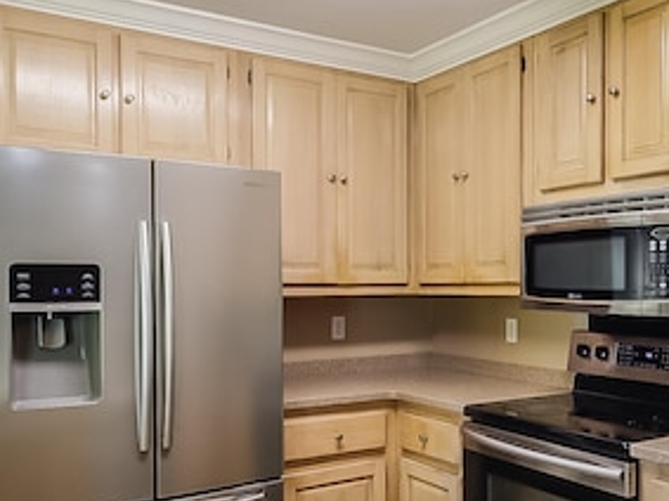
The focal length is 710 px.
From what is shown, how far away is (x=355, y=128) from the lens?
3.11 m

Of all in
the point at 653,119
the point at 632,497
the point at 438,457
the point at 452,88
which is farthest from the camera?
the point at 452,88

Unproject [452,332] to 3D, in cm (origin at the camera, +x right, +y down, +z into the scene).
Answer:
(59, 40, 343)

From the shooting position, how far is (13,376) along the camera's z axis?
2.10 metres

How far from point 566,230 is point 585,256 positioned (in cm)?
12

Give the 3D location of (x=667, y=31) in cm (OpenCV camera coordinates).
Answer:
(99, -64, 206)

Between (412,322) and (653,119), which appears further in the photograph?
(412,322)

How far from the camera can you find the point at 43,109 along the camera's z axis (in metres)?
2.56

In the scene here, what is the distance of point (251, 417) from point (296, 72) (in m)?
1.42

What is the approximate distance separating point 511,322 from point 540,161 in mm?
818

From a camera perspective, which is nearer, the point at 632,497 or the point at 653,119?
the point at 632,497

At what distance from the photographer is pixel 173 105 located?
2757mm

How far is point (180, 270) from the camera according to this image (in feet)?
7.47

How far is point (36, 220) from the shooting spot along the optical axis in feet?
6.91

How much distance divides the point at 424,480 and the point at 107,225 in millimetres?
1432

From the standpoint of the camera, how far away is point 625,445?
5.74 feet

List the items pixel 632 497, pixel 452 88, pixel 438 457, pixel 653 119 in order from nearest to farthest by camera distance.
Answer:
pixel 632 497
pixel 653 119
pixel 438 457
pixel 452 88

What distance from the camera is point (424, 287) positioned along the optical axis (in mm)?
3149

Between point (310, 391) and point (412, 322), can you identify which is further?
point (412, 322)

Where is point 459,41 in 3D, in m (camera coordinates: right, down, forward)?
(0.52, -0.85, 2.93)

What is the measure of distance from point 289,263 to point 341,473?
85 centimetres

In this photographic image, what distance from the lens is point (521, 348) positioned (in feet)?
9.78

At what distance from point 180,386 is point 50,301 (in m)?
0.45
